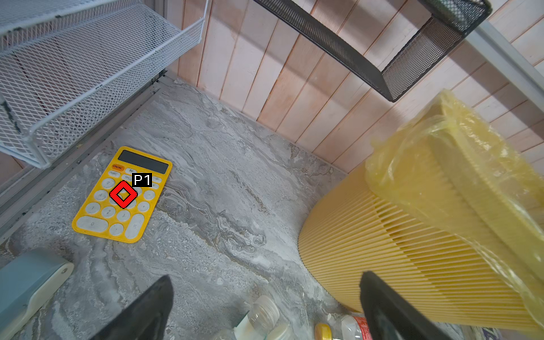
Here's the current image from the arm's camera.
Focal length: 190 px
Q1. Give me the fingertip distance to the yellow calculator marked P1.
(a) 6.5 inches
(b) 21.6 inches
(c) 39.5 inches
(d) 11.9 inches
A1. (d) 11.9 inches

